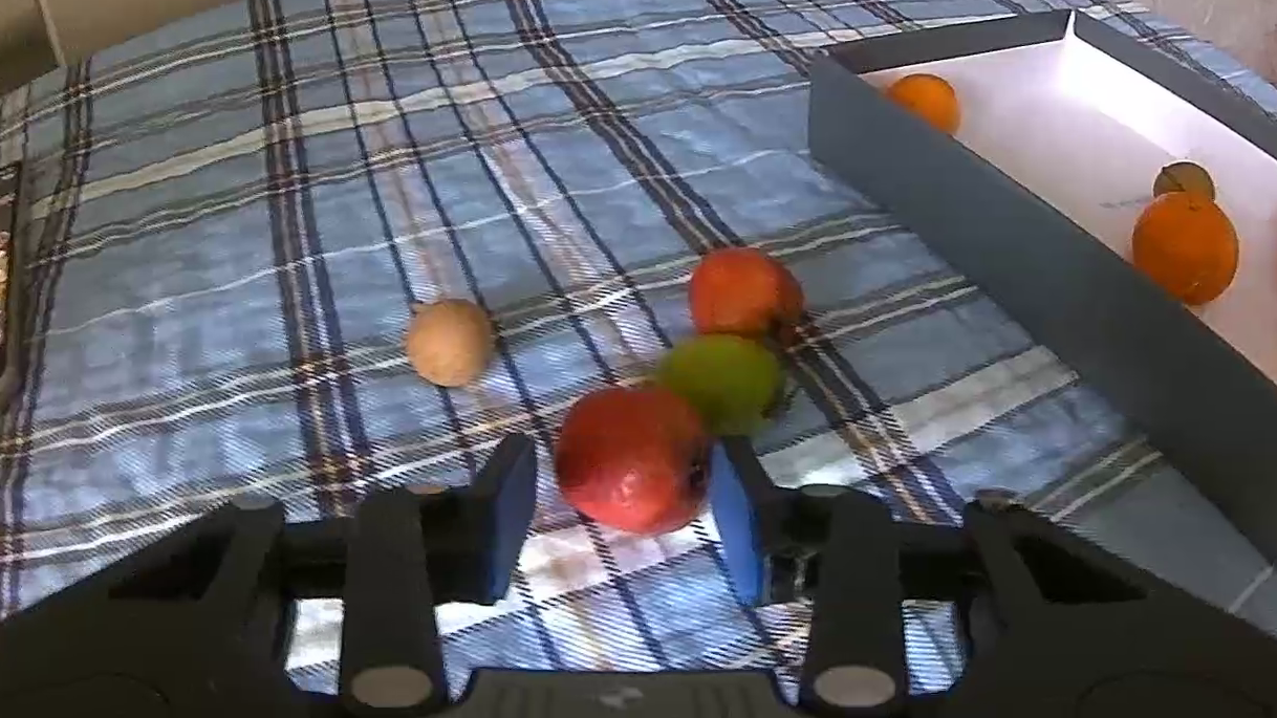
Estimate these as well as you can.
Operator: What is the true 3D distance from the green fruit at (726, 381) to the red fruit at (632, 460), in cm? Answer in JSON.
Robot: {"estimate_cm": 4.5}
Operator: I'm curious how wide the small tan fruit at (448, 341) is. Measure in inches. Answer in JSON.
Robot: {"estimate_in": 1.0}
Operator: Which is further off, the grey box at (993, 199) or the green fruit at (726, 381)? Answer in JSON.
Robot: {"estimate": "grey box"}
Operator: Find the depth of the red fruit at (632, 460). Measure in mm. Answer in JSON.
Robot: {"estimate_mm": 146}
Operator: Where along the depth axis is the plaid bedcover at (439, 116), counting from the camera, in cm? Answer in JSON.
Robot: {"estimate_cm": 31.9}
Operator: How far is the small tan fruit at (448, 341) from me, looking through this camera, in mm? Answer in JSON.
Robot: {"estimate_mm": 200}
